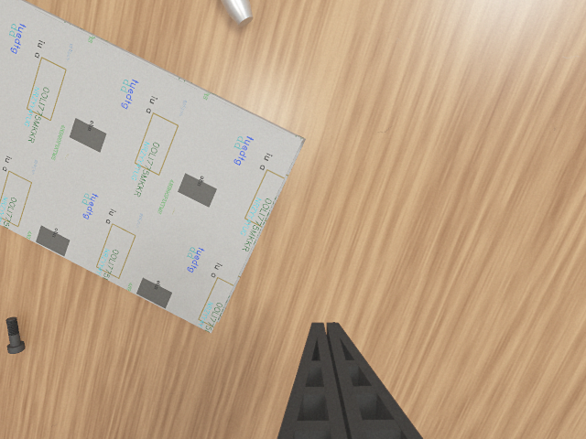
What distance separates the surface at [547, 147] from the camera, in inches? 7.8
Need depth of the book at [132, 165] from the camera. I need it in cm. 21.5
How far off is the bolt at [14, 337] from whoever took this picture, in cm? 25.7
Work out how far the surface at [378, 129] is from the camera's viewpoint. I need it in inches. 8.2
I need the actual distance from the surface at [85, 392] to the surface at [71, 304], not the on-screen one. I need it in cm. 6.2
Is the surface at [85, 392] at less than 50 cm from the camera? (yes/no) yes
